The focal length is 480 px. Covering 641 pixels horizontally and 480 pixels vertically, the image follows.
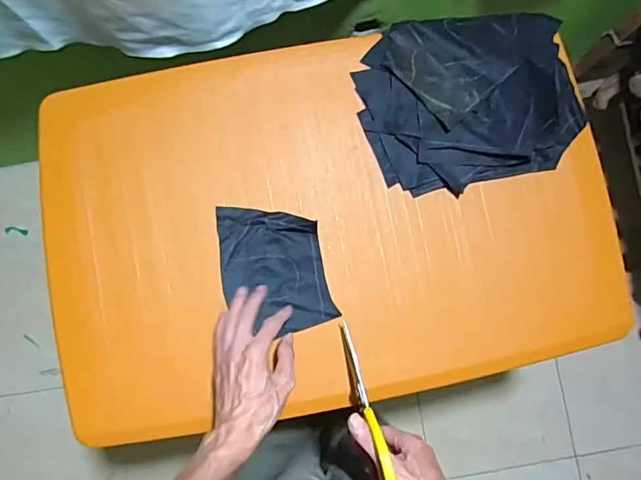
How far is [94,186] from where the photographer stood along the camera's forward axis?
63.9 cm

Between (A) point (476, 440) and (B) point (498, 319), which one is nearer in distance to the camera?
(B) point (498, 319)

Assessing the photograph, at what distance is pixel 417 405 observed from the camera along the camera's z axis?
1335 millimetres

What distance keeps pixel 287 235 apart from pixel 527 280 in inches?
13.28

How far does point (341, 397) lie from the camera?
0.608 meters

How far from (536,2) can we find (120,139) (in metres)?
0.912

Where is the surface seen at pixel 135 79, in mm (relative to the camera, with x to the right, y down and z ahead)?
(-260, -226, 669)

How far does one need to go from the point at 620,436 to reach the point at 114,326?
1.418m

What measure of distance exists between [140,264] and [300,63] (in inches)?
14.05

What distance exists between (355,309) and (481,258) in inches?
7.41

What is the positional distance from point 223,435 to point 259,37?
2.463ft

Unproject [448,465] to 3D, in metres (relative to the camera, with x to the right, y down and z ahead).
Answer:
(0.351, 0.621, 1.310)

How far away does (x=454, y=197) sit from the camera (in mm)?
646

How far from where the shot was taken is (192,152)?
0.653m

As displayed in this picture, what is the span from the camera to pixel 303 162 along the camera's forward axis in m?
0.653

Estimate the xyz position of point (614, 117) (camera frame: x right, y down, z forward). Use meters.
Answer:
(0.752, -0.313, 1.209)

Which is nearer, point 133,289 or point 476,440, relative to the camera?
point 133,289

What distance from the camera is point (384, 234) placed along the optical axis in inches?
25.15

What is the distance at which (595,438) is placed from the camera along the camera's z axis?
4.444ft

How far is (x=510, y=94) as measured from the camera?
654 mm

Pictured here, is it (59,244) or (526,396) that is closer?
(59,244)
